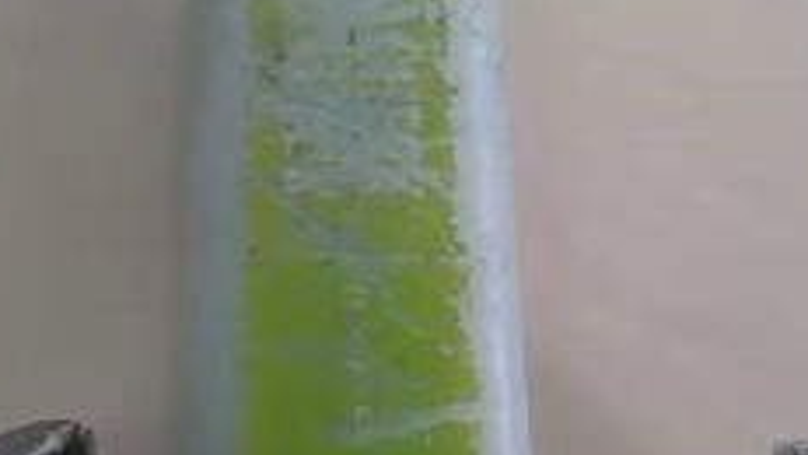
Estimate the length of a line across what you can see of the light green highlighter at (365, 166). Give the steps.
Actual span: about 2.3 cm
Opposite edges: (190, 166), (508, 166)
Apparent span = 508 - 190 = 318 px
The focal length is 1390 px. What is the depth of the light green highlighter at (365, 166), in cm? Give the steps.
Depth = focal length * actual span / apparent span = 1390 * 2.3 / 318 = 10.1 cm
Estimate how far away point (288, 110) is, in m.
0.101
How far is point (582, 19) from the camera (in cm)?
12.5
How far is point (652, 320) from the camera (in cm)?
11.1
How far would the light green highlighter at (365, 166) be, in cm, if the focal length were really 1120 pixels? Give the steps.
Depth = focal length * actual span / apparent span = 1120 * 2.3 / 318 = 8.1 cm
